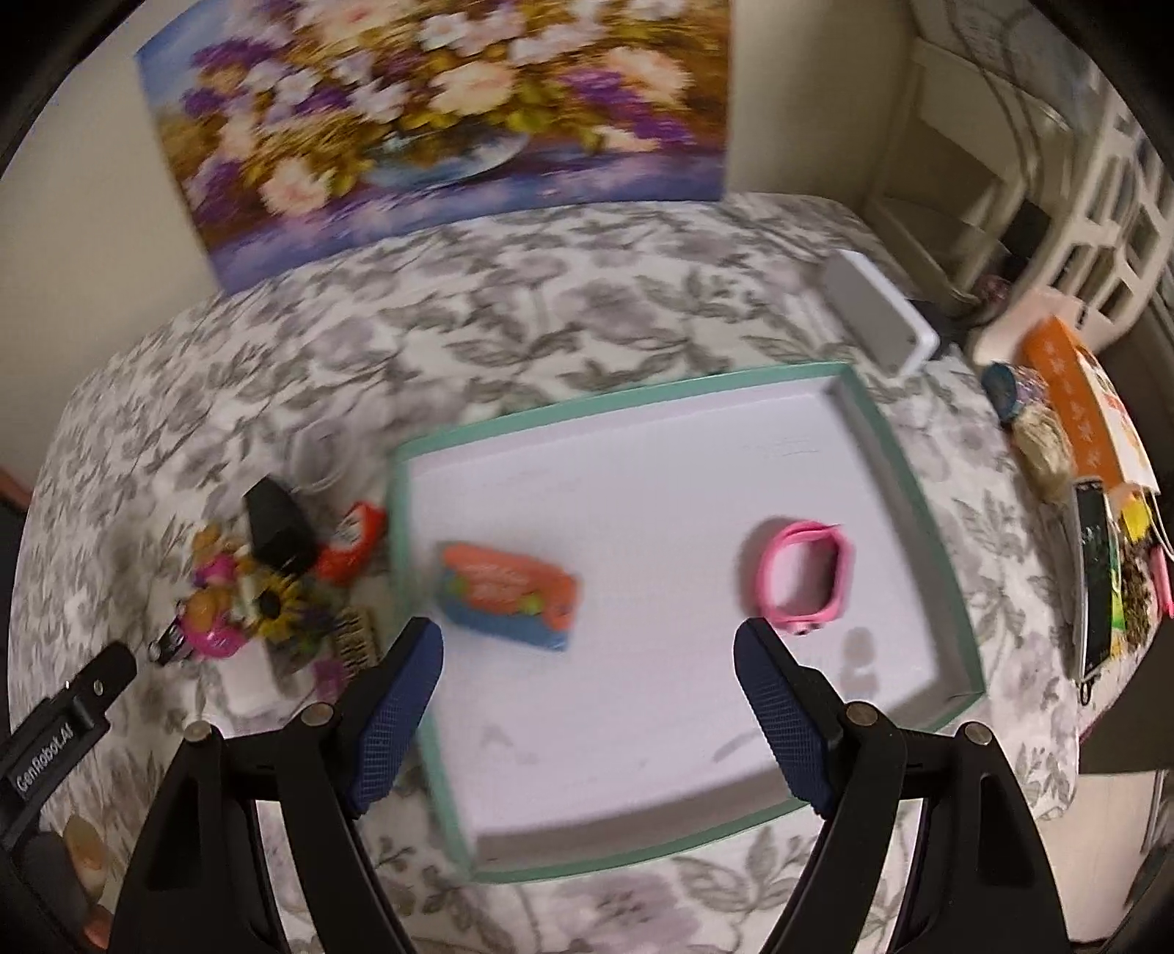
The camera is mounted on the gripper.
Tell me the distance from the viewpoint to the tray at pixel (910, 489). The camera is 22.2 cm from the tray at pixel (910, 489).
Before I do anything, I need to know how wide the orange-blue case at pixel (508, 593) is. Approximately 4.1 cm.
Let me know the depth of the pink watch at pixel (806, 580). Its depth is about 22.4 cm.
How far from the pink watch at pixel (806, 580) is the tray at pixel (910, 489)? It's about 9.2 cm.
